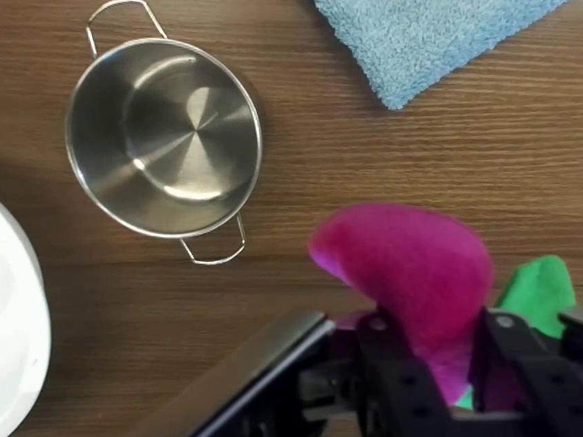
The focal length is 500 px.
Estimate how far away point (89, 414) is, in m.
0.365
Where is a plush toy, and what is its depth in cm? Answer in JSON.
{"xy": [412, 267], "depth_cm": 14.3}
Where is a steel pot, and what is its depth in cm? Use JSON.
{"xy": [165, 138], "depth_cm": 30.3}
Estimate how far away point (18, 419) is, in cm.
28.9
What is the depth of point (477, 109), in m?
0.306
